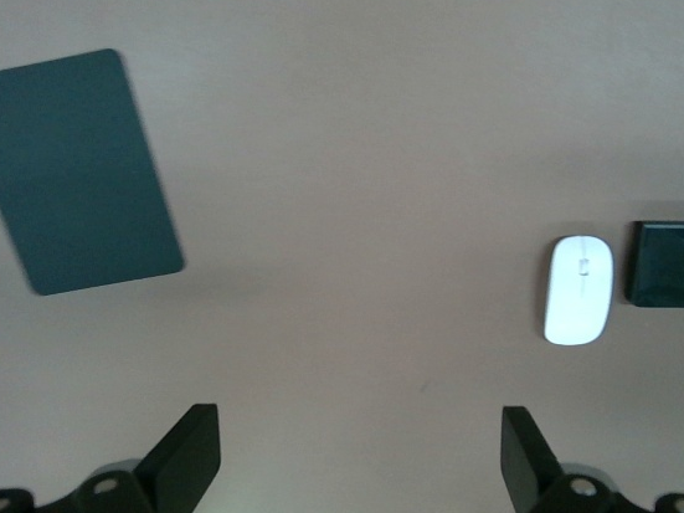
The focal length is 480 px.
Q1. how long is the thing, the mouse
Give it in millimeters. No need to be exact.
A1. Around 110 mm long.

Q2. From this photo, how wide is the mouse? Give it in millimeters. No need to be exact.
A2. The mouse: about 61 mm.

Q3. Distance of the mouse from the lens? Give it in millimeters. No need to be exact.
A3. Roughly 451 mm.

